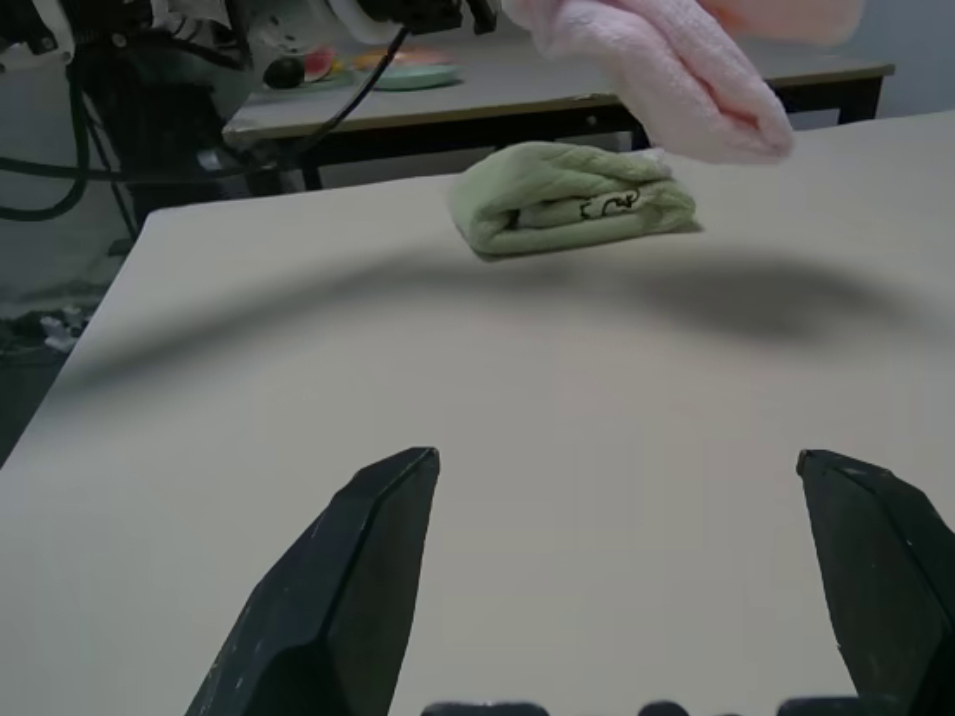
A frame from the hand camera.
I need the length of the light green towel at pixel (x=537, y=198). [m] 0.17
